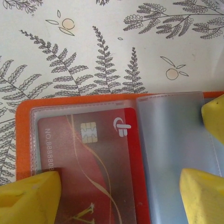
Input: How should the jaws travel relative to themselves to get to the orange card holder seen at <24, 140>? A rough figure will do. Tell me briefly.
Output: The orange card holder seen at <24, 140> is 5 cm left, 1 cm up and 1 cm forward.
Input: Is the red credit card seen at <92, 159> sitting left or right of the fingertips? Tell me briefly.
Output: Left, as far as I can tell.
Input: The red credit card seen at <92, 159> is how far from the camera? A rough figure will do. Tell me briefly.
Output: Approximately 10 cm.
